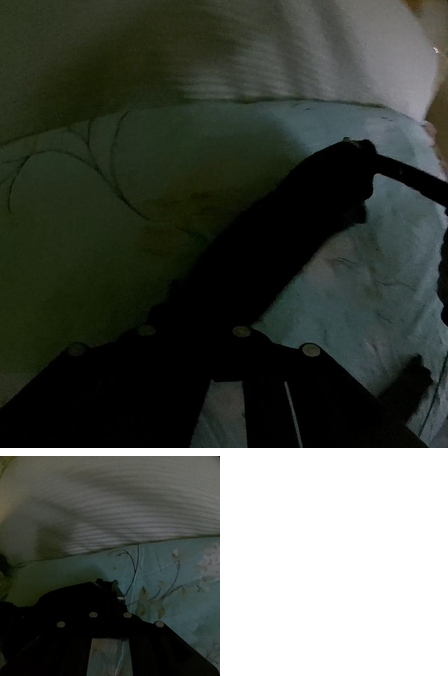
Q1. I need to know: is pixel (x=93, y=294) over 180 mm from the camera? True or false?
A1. False

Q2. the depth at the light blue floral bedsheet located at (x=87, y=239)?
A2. Somewhere near 135 mm.

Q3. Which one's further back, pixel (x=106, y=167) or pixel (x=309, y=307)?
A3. Pixel (x=309, y=307) is further.

